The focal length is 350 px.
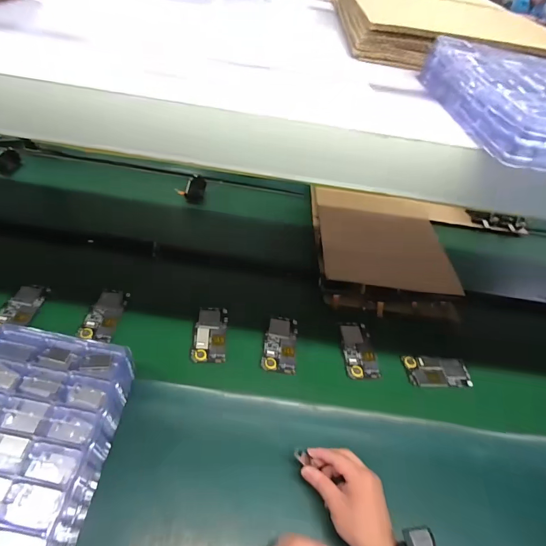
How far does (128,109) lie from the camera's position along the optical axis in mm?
505

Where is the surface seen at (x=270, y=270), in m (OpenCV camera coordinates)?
(-0.015, -0.003, 1.001)

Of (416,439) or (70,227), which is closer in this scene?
(416,439)

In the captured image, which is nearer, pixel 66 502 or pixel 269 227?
pixel 66 502

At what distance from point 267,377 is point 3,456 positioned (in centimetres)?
41.9

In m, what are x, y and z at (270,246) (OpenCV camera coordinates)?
(-0.015, -0.071, 1.001)

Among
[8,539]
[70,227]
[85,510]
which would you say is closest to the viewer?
[8,539]

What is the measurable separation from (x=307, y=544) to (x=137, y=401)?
30.2 cm

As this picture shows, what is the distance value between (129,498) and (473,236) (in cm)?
113.1

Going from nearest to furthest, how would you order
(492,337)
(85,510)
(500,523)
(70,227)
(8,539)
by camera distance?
(8,539) < (85,510) < (500,523) < (492,337) < (70,227)

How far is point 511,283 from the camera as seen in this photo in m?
1.183

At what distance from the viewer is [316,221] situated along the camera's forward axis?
0.954 m

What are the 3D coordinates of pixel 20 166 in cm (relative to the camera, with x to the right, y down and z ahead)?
(-71.0, -29.4, 92.5)

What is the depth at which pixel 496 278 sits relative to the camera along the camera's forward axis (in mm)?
1189

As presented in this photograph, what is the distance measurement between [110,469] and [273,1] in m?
0.837

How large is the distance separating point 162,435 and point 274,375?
0.784 ft

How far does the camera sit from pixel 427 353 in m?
0.801

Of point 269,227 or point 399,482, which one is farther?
point 269,227

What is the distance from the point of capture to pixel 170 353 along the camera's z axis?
24.28 inches

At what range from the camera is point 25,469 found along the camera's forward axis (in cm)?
39.8

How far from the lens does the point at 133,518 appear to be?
445 millimetres

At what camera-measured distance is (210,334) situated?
2.187ft

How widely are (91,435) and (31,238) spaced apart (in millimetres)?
804
